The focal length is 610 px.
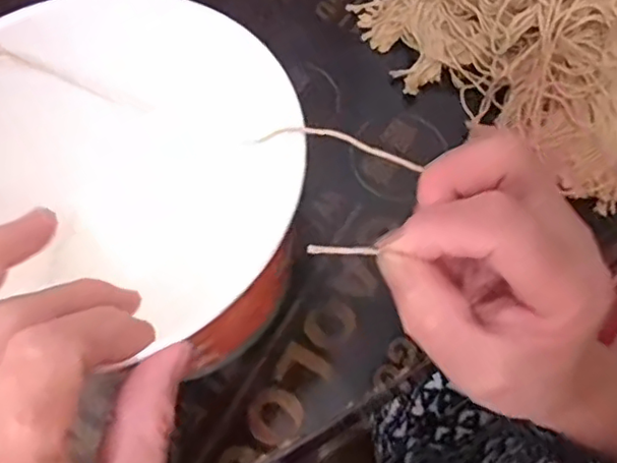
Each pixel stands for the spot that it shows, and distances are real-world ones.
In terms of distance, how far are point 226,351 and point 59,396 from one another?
0.176 m

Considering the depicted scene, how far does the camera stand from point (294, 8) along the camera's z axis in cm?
44.4

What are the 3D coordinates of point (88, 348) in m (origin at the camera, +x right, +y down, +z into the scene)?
(-0.060, 0.031, 0.193)

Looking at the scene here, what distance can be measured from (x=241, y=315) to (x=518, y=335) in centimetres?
18.6

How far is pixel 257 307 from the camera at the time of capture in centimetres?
36.4

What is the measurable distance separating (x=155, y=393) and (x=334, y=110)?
249 millimetres

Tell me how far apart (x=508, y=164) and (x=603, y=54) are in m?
0.211

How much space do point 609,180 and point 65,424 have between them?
12.46 inches

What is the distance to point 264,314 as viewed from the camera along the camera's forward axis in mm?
363

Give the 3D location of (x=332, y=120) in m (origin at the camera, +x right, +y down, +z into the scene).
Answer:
(0.018, -0.077, 0.413)

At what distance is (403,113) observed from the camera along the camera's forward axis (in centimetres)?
40.6

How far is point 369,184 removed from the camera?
0.388 m

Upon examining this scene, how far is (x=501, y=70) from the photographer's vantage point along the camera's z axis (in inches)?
14.77

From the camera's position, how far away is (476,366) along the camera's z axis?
0.713 ft

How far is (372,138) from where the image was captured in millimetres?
405

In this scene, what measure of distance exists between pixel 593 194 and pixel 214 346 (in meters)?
0.240

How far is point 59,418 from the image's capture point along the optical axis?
0.599ft

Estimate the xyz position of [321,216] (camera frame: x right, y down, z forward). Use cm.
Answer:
(1.0, -1.1, 38.2)
